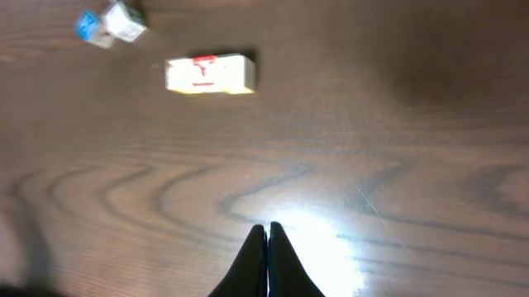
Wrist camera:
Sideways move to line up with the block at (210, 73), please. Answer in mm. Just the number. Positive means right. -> -53
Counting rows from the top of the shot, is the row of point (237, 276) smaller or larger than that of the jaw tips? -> larger
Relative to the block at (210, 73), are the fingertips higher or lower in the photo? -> lower
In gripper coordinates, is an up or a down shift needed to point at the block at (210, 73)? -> up
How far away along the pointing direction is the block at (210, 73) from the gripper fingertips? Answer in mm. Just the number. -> 200
